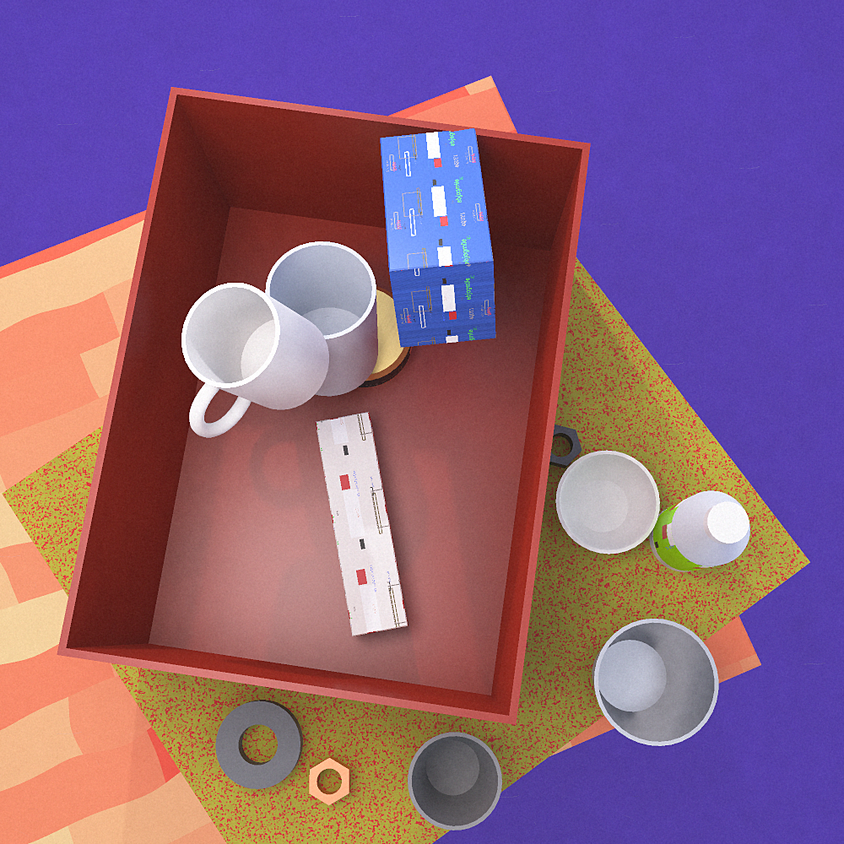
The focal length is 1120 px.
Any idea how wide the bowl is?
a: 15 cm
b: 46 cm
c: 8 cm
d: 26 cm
c

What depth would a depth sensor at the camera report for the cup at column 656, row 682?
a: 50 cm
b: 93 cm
b

